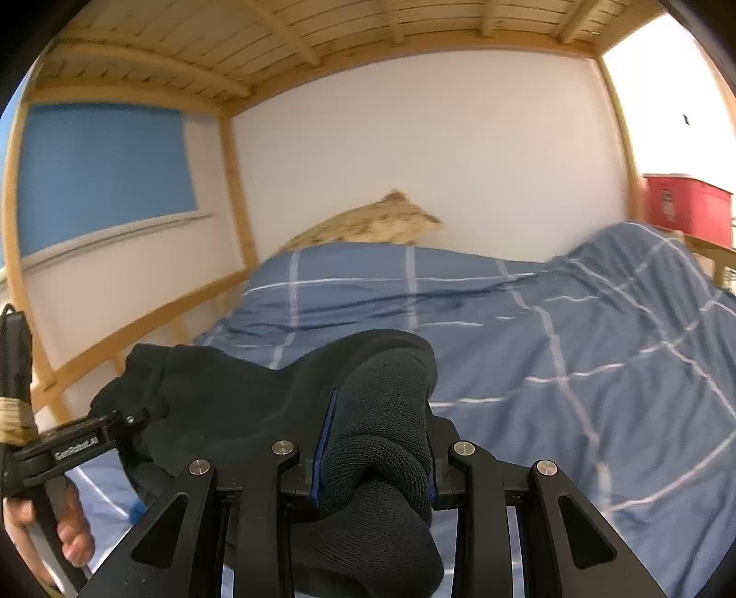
Which is further off, point (370,85) or point (403,297)?
[A] point (370,85)
[B] point (403,297)
=> [A]
Point (556,178) and point (461,390): which is further from the camera?
[A] point (556,178)
[B] point (461,390)
=> [A]
Give me the range from the camera to point (280,346).
[A] 46.8 centimetres
[B] 114.9 centimetres
[C] 29.9 centimetres
[D] 73.3 centimetres
=> [D]
